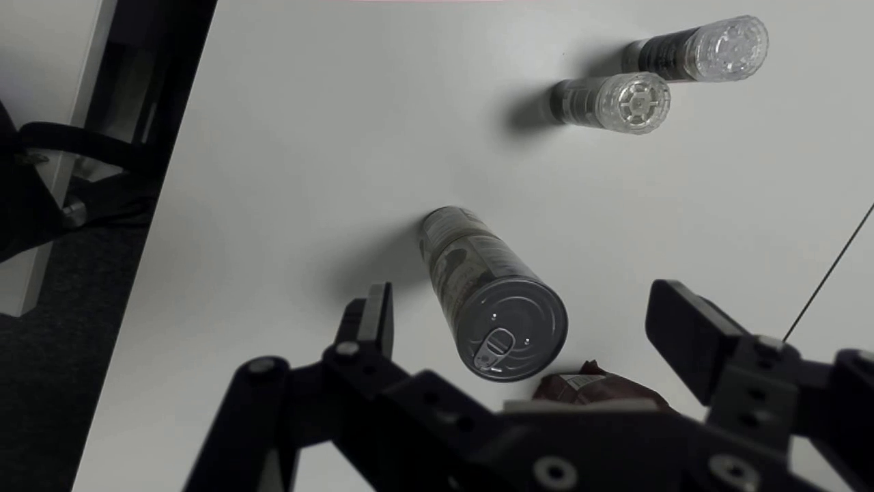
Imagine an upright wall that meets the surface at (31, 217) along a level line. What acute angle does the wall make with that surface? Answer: 39 degrees
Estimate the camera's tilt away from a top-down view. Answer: 20 degrees
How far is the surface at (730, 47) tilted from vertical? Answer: 66 degrees
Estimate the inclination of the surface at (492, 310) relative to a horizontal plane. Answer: 3 degrees
